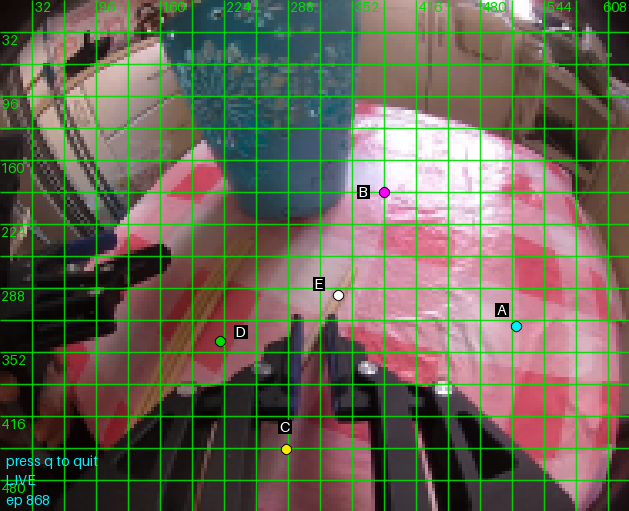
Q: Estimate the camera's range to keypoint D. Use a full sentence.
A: The image puts keypoint D at a depth of 12.9 centimeters.
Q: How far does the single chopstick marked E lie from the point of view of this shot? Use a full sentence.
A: Relative to the camera, the single chopstick marked E sits at a depth of 14.1 centimeters.
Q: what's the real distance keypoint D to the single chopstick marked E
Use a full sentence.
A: Taking depth into account, keypoint D and the single chopstick marked E are 7.5 centimeters apart.
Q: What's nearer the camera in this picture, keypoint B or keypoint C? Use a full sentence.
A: Of keypoint B and keypoint C, nearest the camera position is keypoint C.
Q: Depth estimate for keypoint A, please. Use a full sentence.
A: The distance from the camera to keypoint A is 11.1 centimeters.
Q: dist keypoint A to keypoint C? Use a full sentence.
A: As the crow flies, keypoint A to keypoint C is 15.3 centimeters.
